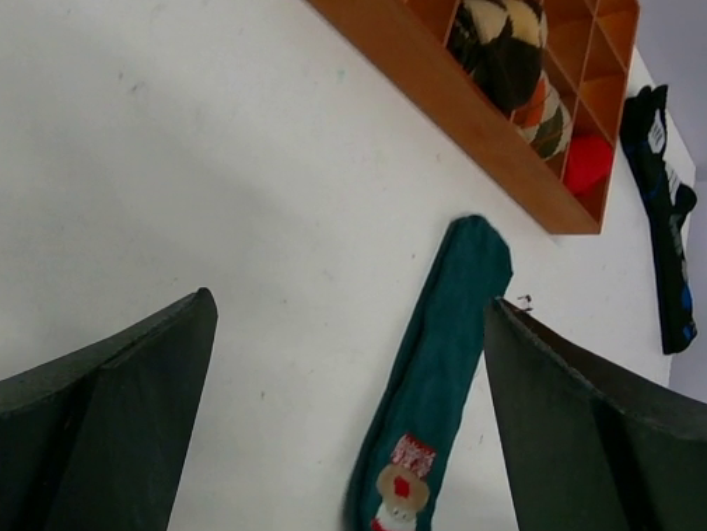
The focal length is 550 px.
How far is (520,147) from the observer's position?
0.388 metres

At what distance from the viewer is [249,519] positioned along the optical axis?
0.293m

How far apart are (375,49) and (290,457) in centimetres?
24.4

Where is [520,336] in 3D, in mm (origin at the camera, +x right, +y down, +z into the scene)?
(35, 15, 115)

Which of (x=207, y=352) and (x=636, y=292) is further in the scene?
(x=636, y=292)

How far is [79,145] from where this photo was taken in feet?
0.747

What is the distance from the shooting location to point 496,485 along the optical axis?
1.502 ft

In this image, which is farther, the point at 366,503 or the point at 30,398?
the point at 366,503

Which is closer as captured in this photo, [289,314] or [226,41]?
[226,41]

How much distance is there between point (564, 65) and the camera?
46.4cm

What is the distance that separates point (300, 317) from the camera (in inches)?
12.23

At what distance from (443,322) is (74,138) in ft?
0.833

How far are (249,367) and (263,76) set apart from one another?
15.4 centimetres

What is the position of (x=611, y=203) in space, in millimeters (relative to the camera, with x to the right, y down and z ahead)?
(296, -71, 616)

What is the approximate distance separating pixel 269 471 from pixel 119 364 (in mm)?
224

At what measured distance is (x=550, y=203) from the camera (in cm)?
45.4

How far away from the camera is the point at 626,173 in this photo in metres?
0.649

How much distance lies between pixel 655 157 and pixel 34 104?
0.675m

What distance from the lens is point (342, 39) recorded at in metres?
0.325

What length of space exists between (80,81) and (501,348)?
20.2 cm

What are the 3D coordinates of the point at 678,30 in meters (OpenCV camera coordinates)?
(0.390, -0.282, 0.629)

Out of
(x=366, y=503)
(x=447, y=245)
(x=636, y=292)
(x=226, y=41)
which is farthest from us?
(x=636, y=292)

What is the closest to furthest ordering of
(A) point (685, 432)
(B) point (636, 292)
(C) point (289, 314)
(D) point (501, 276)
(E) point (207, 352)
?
(A) point (685, 432) → (E) point (207, 352) → (C) point (289, 314) → (D) point (501, 276) → (B) point (636, 292)
